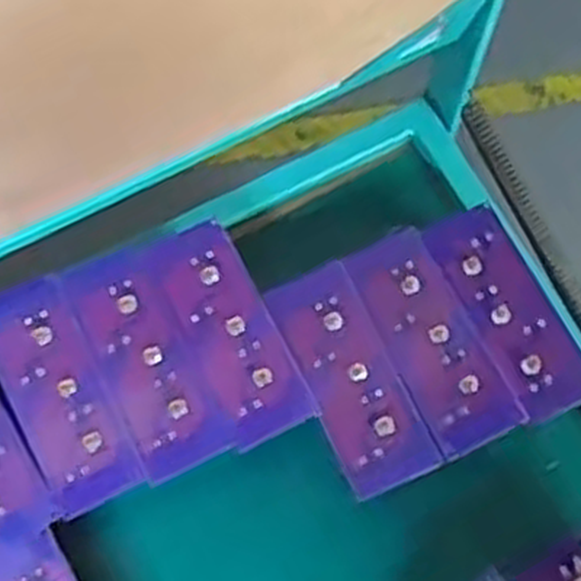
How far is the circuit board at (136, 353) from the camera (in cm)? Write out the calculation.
Endpoints: (103, 257), (197, 465)
Actual size ≈ 13.6 cm
Apparent size = √((197 − 103)² + (465 − 257)²) = 228 px
Focal length ≈ 1010 px
Depth = focal length × actual size / apparent size = 1010 × 13.6 / 228 = 60.2 cm
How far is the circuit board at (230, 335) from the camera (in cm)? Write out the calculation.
Endpoints: (182, 232), (280, 433)
Actual size ≈ 13.6 cm
Apparent size = √((280 − 182)² + (433 − 232)²) = 224 px
Depth = focal length × actual size / apparent size = 1010 × 13.6 / 224 = 61.3 cm
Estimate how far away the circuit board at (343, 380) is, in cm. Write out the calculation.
Endpoints: (301, 276), (405, 483)
Actual size ≈ 13.9 cm
Apparent size = √((405 − 301)² + (483 − 276)²) = 232 px
Depth = focal length × actual size / apparent size = 1010 × 13.9 / 232 = 60.5 cm
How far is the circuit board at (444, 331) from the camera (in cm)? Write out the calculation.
Endpoints: (376, 243), (489, 442)
Actual size ≈ 13.9 cm
Apparent size = √((489 − 376)² + (442 − 243)²) = 229 px
Depth = focal length × actual size / apparent size = 1010 × 13.9 / 229 = 61.3 cm
